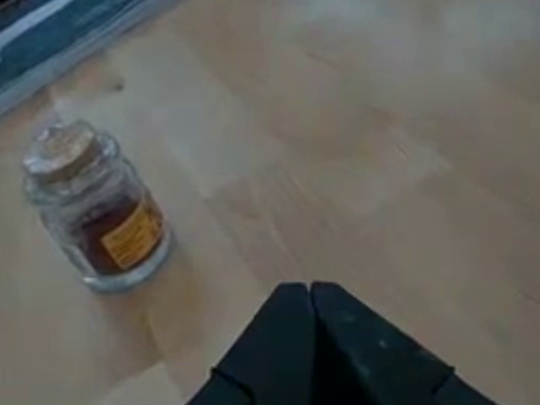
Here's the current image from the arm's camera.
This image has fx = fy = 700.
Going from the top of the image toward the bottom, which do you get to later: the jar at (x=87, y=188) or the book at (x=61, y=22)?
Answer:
the jar
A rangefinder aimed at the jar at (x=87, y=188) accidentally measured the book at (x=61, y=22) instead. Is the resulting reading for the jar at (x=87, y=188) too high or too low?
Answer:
too high
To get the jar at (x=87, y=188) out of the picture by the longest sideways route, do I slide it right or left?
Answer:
right
